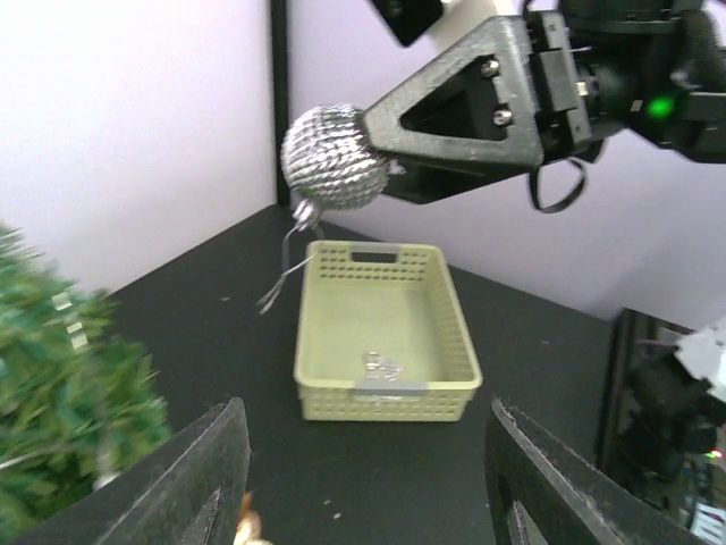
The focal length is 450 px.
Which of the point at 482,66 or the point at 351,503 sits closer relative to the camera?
the point at 482,66

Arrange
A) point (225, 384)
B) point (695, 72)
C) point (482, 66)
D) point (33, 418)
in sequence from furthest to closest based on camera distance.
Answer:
point (225, 384), point (695, 72), point (482, 66), point (33, 418)

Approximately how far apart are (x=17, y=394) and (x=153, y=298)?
0.568m

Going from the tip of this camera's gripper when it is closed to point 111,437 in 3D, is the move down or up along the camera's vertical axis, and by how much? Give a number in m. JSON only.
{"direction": "down", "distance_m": 0.036}

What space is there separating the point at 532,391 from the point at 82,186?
2.243 feet

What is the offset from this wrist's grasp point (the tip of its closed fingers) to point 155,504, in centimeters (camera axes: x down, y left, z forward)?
(-0.3, 2.8, -3.9)

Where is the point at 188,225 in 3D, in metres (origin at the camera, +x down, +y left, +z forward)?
(-0.093, 0.324, 0.819)

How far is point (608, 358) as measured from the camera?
2.194 feet

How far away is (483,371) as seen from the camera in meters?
0.624

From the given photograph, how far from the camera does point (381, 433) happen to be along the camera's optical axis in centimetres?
52.9

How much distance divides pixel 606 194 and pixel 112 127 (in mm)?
745

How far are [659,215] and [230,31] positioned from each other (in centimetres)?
75.0

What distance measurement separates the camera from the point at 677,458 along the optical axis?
470mm

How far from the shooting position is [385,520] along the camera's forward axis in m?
0.446

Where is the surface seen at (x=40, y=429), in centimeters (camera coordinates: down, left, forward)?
(5.9, 12.3, 16.8)

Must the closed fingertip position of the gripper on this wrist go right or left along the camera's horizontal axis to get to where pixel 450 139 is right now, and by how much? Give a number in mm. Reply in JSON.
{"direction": "right", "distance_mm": 35}

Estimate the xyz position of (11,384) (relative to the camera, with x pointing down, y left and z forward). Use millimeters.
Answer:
(40, 131, 163)

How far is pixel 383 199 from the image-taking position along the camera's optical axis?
0.903 m

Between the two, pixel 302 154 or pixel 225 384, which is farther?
pixel 225 384

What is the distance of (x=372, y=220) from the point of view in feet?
3.096

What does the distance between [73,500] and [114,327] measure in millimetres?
515

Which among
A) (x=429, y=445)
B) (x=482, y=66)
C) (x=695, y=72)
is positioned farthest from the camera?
(x=429, y=445)

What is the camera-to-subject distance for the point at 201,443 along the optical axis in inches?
2.84

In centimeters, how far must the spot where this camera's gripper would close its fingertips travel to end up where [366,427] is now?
46.2

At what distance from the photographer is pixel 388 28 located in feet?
0.790

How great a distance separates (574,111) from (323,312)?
1.762 ft

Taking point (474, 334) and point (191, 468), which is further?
point (474, 334)
